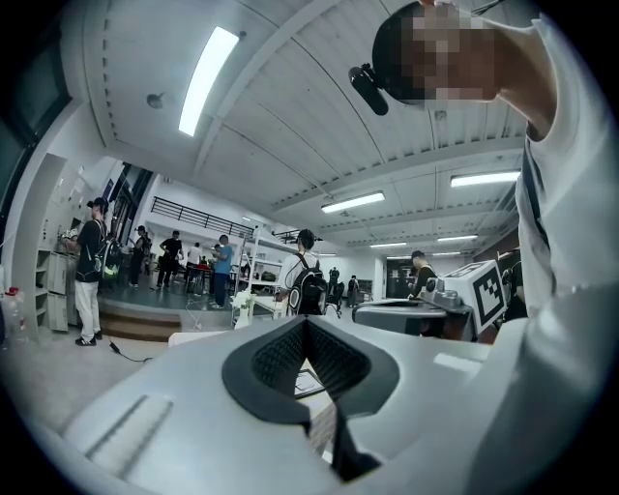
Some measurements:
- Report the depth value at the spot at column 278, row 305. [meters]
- 1.94 metres
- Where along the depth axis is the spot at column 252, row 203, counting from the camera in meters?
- 3.23 metres
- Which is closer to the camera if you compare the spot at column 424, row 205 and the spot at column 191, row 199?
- The spot at column 424, row 205
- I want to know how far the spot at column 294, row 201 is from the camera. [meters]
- 3.10 metres
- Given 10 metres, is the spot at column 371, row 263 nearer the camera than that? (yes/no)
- Yes
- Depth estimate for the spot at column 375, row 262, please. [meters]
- 4.56 metres
